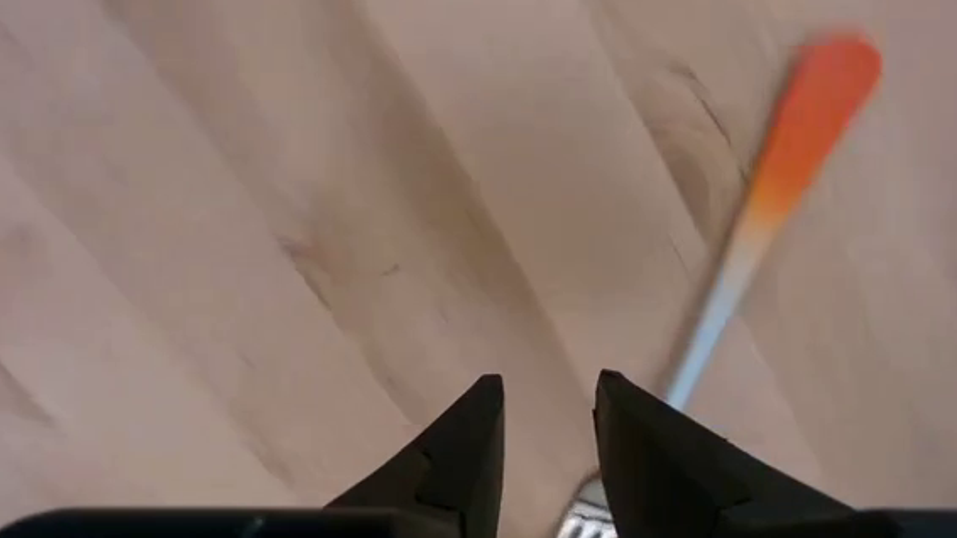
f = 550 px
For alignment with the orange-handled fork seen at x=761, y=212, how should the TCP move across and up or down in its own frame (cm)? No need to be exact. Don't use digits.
Right by five centimetres, up by three centimetres.
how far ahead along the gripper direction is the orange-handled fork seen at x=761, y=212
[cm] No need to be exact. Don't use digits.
Three centimetres.
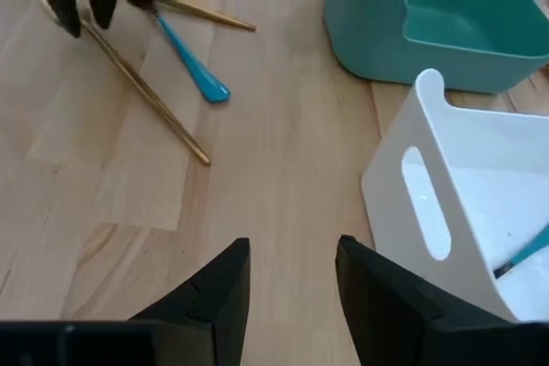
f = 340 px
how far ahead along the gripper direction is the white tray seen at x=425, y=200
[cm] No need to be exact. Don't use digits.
Twelve centimetres.
